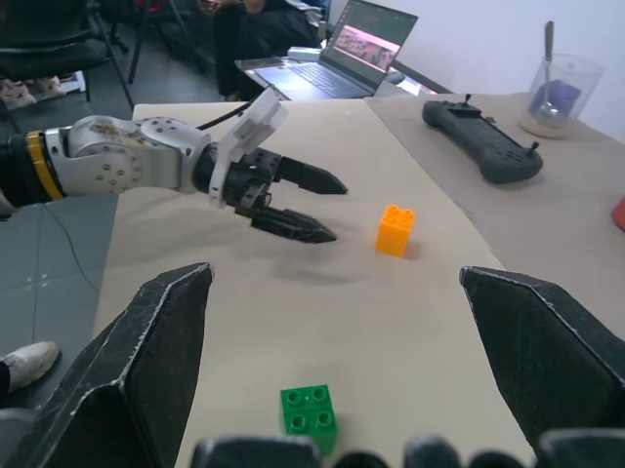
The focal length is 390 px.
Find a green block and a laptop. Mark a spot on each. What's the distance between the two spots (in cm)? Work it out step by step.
Green block: at (309, 416), depth: about 22.8 cm
Laptop: at (369, 36), depth: about 115.7 cm
Gap across the image: about 73.1 cm
Depth gap = 115.7 - 22.8 = 92.9 cm
Distance = sqrt(gap across the image^2 + depth gap^2) = sqrt(73.1^2 + 92.9^2) = 118.2 cm
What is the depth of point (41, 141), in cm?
30.6
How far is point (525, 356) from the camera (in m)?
0.076
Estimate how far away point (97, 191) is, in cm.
33.0
